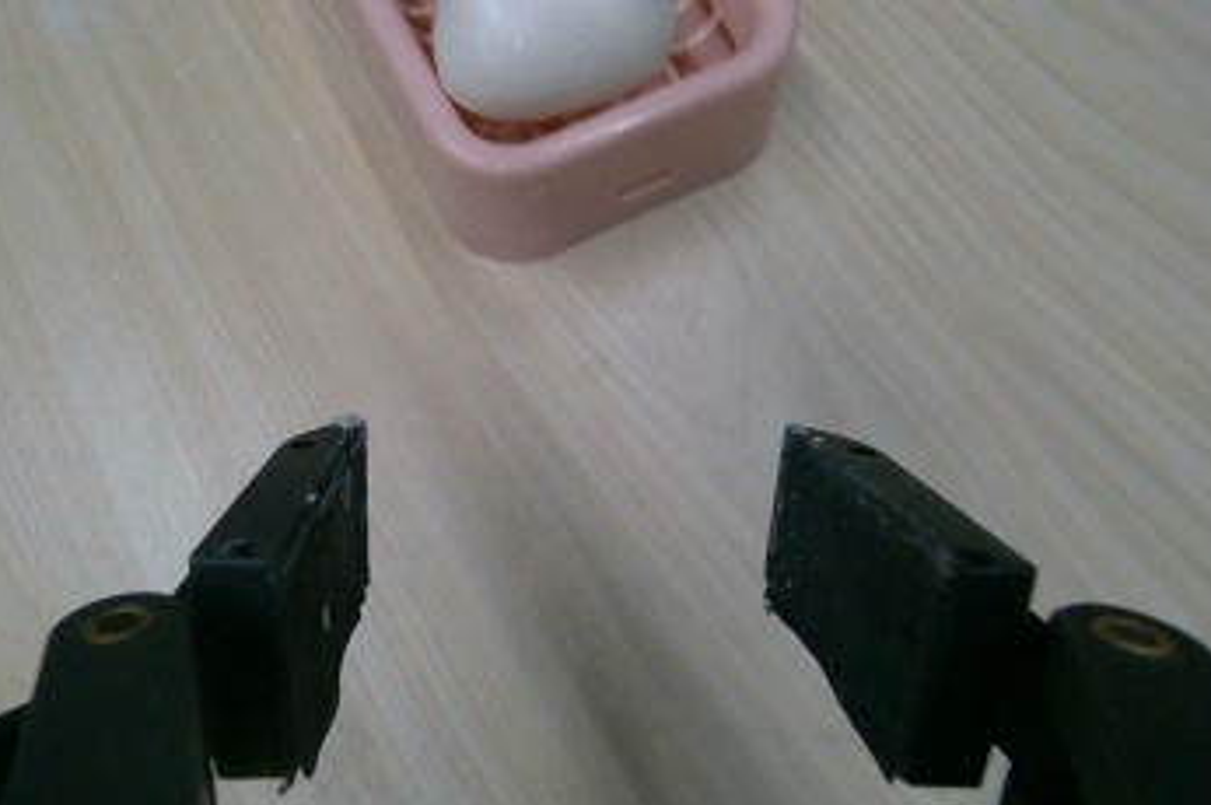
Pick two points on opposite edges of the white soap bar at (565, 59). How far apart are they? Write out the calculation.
True size ≈ 4.7 cm
Edge pixels: (435, 59), (666, 59)
Size in the image = 666 - 435 = 231 px
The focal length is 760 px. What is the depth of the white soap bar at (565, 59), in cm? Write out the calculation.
Depth = focal length × true size / size in the image = 760 × 4.7 / 231 = 15.5 cm
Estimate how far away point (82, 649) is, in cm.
6.3
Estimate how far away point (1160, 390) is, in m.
0.162
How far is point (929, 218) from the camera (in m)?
0.178
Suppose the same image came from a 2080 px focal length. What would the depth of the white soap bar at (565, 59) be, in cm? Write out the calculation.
Depth = focal length × true size / size in the image = 2080 × 4.7 / 231 = 42.3 cm
